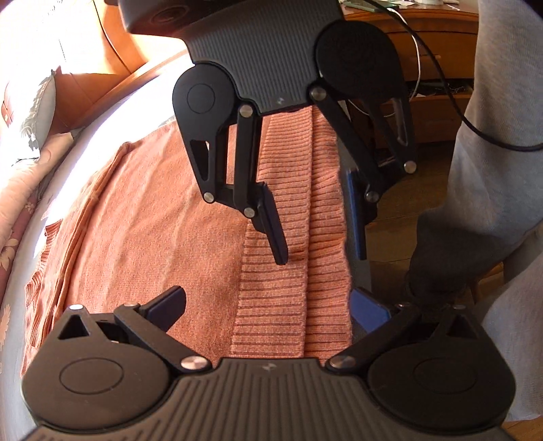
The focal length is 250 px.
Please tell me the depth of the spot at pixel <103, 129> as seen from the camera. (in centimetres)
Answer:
It's 64.8 cm away.
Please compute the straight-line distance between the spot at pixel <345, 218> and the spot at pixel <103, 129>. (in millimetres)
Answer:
~821 mm
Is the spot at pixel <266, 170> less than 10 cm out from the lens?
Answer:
No.
